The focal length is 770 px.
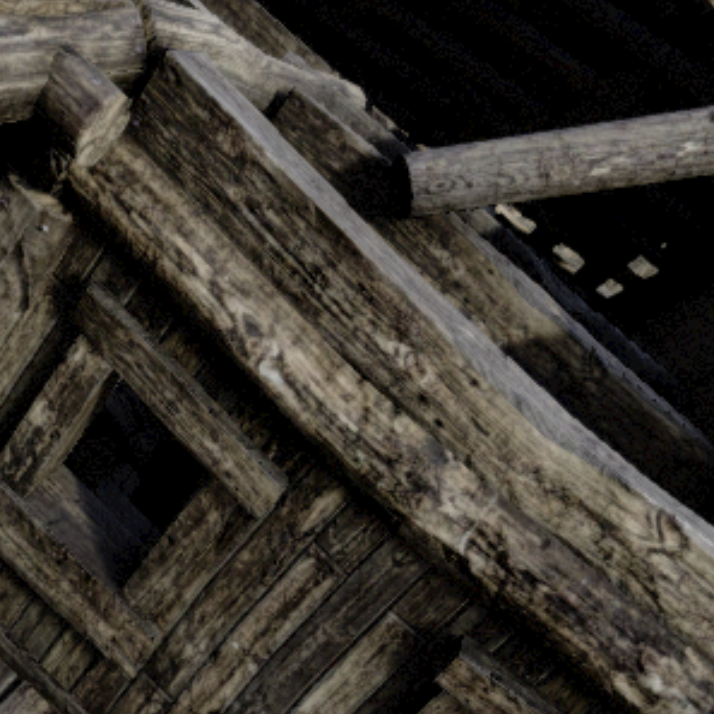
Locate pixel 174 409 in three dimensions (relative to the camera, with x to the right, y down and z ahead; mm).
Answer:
(-879, 256, 3556)

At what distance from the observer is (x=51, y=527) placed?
382cm

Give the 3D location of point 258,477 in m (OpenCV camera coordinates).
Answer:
(-0.47, 0.57, 3.54)

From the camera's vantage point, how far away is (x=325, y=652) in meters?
3.76

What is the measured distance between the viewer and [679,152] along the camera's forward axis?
19.2 feet

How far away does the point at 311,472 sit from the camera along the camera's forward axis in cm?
360

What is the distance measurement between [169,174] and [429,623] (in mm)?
2386

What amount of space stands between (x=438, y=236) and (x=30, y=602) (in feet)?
12.0

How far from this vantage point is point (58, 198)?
352 centimetres

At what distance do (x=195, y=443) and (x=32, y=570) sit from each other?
1222 millimetres

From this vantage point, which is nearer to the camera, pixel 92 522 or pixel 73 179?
pixel 73 179

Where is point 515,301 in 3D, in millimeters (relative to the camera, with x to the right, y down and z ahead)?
(1066, -372, 5714)

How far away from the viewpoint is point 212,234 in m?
3.39

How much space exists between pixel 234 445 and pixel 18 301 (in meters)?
1.29

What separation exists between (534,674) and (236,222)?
2.45 metres

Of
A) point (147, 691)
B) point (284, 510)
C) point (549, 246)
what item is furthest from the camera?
point (549, 246)

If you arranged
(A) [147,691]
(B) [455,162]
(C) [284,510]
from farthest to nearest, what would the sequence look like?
(B) [455,162] → (A) [147,691] → (C) [284,510]

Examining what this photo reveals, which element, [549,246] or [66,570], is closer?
[66,570]

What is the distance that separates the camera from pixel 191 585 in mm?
3838

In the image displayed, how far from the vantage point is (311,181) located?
3448 millimetres

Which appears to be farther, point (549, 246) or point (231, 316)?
point (549, 246)

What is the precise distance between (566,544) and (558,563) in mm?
89

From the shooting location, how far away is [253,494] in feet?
11.7
